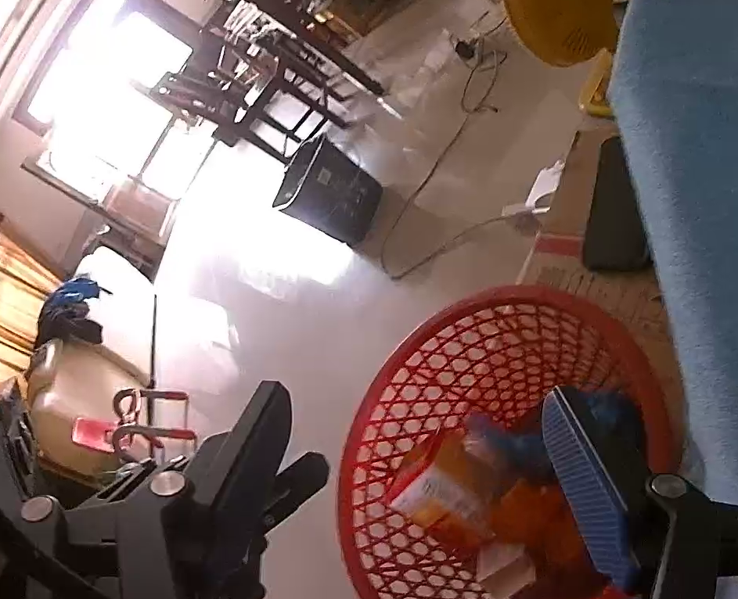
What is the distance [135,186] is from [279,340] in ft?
13.24

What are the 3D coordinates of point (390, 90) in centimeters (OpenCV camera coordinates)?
(8.8, -92.4, 199.6)

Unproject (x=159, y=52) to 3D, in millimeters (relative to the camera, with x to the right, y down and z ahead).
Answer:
(-2462, -2741, 4595)

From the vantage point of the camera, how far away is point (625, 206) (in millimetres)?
360

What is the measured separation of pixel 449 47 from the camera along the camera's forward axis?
1.74 metres

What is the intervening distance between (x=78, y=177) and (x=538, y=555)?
5.70 meters

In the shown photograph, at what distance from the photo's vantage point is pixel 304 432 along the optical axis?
142.2 centimetres

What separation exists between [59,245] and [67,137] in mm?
1223

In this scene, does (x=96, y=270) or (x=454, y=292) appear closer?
(x=454, y=292)

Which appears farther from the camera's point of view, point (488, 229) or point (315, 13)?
point (315, 13)

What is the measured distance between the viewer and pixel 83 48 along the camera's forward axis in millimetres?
4213

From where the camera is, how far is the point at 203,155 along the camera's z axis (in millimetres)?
5145

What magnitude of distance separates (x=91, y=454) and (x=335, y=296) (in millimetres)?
1892

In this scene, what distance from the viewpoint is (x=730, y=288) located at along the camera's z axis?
0.435 ft

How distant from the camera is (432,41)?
1904mm

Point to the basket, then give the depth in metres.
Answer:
(443,359), 0.329 metres

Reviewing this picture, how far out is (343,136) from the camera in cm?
217.3

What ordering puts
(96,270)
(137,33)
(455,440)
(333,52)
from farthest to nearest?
(137,33)
(96,270)
(333,52)
(455,440)
